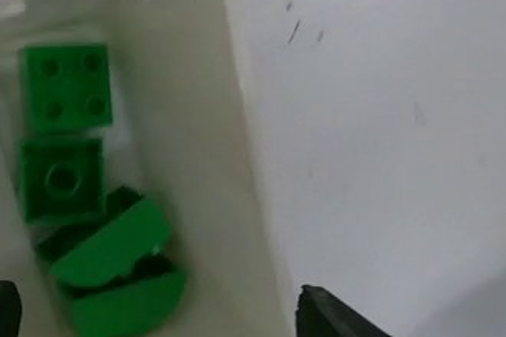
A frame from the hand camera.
Does hugging the left side of the frame give more or less clearance from the dark green lego at <65, 78> than hugging the right side?
1. less
2. more
1.
Pushing the dark green lego at <65, 78> rightward: does that bring it nearer the image centre?
1. yes
2. no
1.
